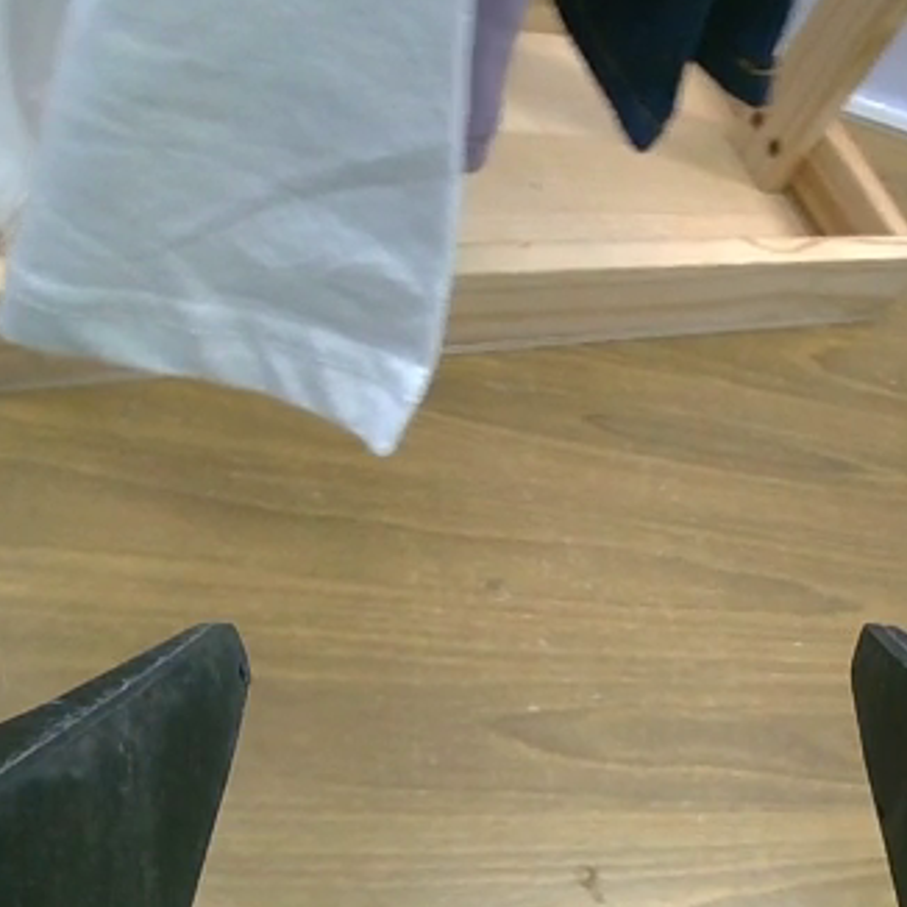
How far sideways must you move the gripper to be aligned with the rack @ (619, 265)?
Relative to the jaws, the side-to-side position of the rack @ (619, 265) is 1.9 centimetres right.
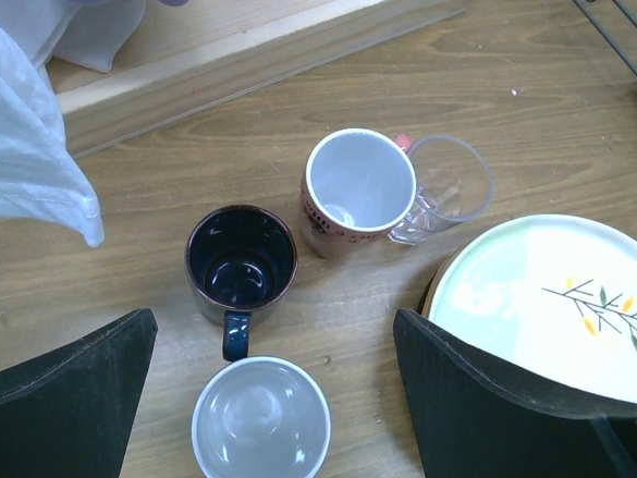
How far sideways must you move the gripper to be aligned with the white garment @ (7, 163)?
Relative to the jaws, the side-to-side position of the white garment @ (7, 163) is 8.1 centimetres left.
